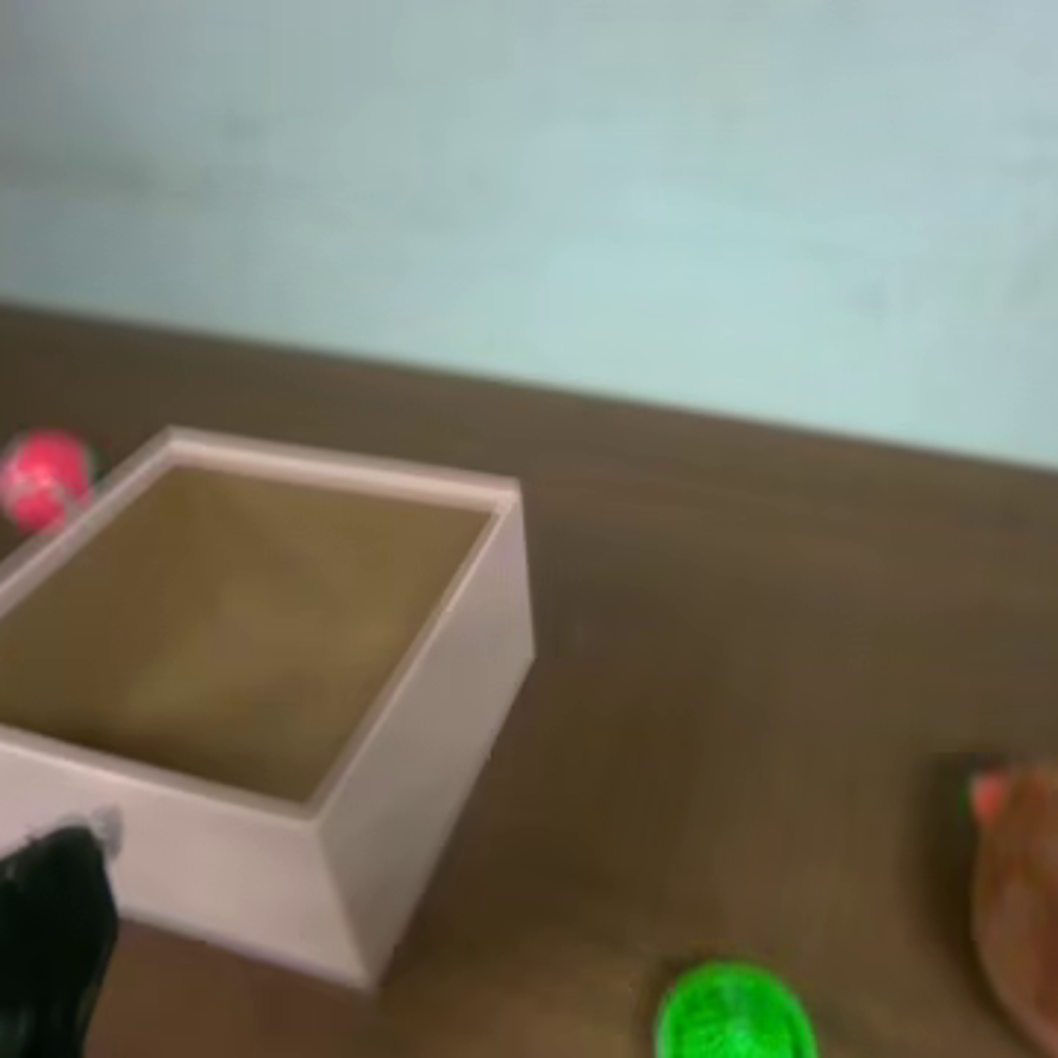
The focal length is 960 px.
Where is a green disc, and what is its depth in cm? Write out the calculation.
Pixel: (730, 1012)
Edge pixels: (662, 1009), (800, 1009)
Size in the image = 800 − 662 = 138 px
Physical size ≈ 4.7 cm
Distance from the camera = focal length × physical size ÷ size in the image = 960 × 4.7 ÷ 138 = 32.7 cm
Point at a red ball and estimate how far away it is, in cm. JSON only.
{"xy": [42, 468], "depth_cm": 56.6}
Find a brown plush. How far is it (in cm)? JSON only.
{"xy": [1041, 803], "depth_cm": 33.5}
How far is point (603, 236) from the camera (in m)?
0.648
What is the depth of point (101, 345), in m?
0.795
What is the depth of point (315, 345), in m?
0.781
